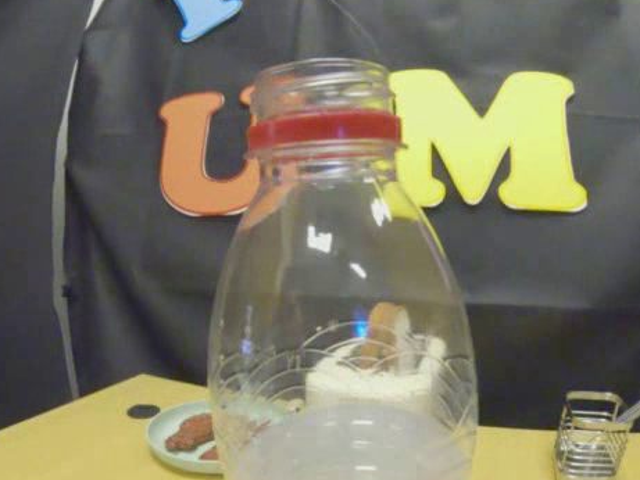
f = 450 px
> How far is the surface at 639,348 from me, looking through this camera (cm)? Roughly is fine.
56
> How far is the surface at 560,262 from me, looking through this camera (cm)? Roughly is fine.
63
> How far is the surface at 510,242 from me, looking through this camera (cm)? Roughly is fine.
67
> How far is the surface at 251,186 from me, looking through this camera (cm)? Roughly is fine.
86
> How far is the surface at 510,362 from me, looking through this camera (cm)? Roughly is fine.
64
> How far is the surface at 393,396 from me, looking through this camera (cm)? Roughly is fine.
8
